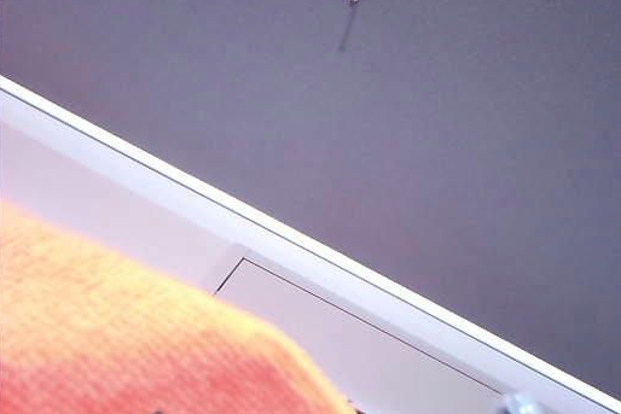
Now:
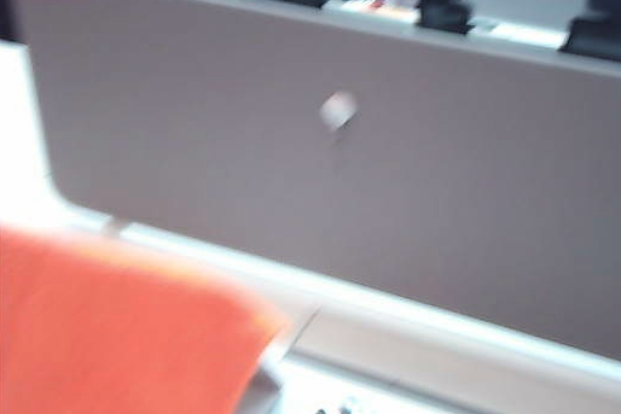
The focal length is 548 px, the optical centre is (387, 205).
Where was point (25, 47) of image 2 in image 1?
out of view
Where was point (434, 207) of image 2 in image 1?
[470, 151]
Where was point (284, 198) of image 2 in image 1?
[228, 75]
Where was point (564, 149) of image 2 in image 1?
out of view
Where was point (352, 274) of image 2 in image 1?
[307, 213]
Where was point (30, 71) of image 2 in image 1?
out of view
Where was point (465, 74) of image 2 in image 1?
out of view
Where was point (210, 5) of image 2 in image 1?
out of view
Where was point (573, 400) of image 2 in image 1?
out of view
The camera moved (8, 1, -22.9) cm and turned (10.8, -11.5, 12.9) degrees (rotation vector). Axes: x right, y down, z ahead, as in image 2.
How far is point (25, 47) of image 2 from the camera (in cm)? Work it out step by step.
Match in image 1: out of view, so can't triangulate
Depth ≈ 67.0 cm
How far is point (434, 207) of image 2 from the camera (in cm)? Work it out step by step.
Match in image 1: (470, 151)
Lens distortion: small
With the camera's turn undone = (470, 151) rotated by (-10.8, 11.5, -12.9) degrees = (583, 223)
Shift in x = 583 - 434 = 149 px
Pixels from centre = 583 - 387 = 196 px
Depth = (focal length × move right - pixels from centre × move ahead) / shift = (548 × 8 - 196 × (-22.9)) / 149 = (4384 - (-4488.4)) / 149 = 8872.4 / 149 = 59.5 cm
